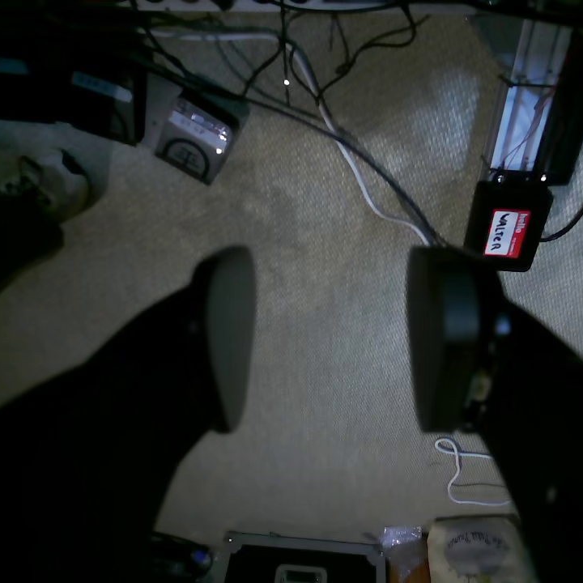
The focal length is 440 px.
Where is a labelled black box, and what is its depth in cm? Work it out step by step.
Position in the image: (510, 230)
Edges: (470, 214), (541, 231)
Size in the image = sqrt((541 - 470)^2 + (231 - 214)^2) = 73 px
Real size ≈ 9.8 cm
Depth = focal length * real size / size in the image = 440 * 9.8 / 73 = 59.1 cm
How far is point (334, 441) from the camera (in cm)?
100.5
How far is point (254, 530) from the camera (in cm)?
125.4
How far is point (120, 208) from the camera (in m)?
0.747
